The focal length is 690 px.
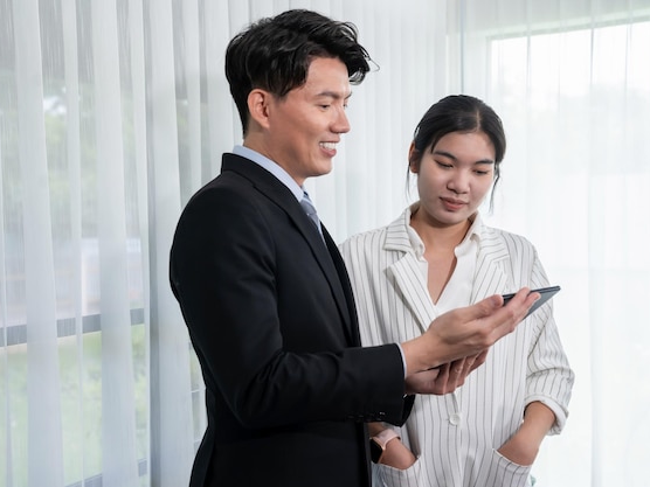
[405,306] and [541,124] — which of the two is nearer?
[405,306]

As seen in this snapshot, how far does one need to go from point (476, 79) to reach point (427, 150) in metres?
1.51

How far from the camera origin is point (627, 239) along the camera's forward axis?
2.76 meters

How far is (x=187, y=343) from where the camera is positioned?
1.79 metres

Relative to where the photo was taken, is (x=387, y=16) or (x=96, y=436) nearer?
(x=96, y=436)

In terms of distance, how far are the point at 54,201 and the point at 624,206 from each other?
7.24 feet

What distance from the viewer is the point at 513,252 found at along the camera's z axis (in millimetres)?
1644

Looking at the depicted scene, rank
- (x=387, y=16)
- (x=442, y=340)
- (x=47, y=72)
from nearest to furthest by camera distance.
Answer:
(x=442, y=340)
(x=47, y=72)
(x=387, y=16)

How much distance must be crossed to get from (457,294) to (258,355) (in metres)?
0.76

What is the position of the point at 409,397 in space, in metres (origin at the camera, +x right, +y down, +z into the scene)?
(0.17, 0.30, 1.36)

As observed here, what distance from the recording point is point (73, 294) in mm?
1476

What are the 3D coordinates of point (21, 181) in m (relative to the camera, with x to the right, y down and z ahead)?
(-0.61, -0.12, 1.38)

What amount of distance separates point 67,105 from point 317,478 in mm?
926

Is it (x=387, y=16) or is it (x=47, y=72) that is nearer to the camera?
(x=47, y=72)

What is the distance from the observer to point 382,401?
3.23ft

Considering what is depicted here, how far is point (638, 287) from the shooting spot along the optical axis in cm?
276

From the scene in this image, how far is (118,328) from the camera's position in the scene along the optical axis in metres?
1.57

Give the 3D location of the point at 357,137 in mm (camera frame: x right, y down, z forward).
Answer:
(117, -388, 2513)

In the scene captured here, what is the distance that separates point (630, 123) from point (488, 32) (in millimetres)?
720

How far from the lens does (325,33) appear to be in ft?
3.76

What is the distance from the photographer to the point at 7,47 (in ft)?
4.45

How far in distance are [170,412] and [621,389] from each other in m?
1.90

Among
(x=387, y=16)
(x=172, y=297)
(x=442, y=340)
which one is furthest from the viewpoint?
(x=387, y=16)
